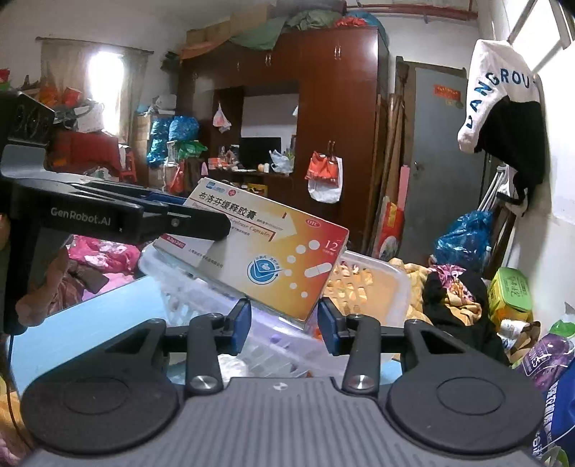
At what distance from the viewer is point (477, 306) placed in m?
0.816

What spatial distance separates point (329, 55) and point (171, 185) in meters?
2.169

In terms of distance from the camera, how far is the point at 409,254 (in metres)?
2.443

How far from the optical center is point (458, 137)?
3.013ft

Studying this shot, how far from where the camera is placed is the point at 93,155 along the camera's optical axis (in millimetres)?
2300

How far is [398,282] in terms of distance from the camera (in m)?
0.285

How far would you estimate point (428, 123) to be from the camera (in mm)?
2062

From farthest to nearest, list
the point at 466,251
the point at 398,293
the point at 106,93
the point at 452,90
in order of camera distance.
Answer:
the point at 106,93
the point at 452,90
the point at 466,251
the point at 398,293

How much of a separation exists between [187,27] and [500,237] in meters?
4.636

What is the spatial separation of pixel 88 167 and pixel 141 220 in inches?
121.29

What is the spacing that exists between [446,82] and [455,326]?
2290 mm

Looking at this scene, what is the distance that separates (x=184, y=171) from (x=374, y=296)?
9.822 feet

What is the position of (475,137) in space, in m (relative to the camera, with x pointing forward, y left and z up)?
(0.822, -0.772, 0.420)

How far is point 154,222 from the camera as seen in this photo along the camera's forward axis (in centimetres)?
12.9

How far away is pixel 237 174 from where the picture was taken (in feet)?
9.673

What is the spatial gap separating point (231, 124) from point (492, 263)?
3116 mm

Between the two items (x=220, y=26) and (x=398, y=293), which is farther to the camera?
(x=220, y=26)

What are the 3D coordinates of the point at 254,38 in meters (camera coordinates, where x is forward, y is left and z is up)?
(2.324, 0.328, 2.230)

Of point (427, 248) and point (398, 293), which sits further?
point (427, 248)

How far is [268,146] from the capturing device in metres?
2.888

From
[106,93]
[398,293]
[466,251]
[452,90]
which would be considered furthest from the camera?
[106,93]

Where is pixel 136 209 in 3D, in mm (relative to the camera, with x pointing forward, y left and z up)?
(117, 73, 15)
